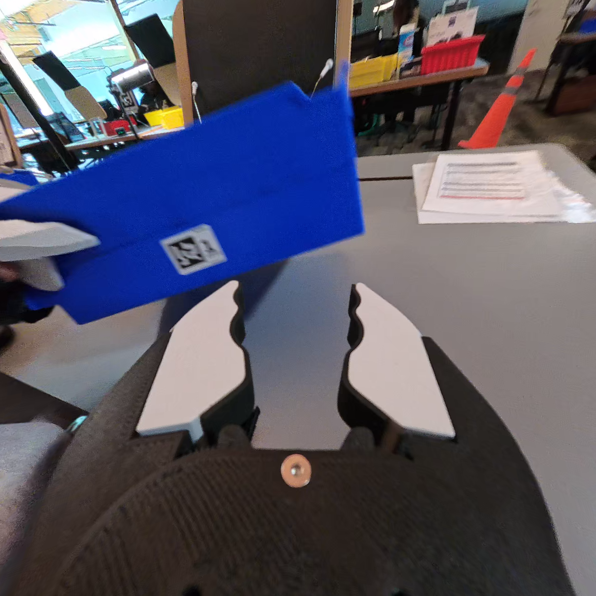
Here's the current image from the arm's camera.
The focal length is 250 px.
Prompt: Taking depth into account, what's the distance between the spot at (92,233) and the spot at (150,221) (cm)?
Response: 5

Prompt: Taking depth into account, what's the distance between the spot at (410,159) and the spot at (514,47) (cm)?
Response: 750

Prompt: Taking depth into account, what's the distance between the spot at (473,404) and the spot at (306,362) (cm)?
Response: 19

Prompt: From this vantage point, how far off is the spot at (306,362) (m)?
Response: 0.25

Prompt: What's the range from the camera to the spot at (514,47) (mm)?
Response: 4947

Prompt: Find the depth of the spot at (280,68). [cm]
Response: 42

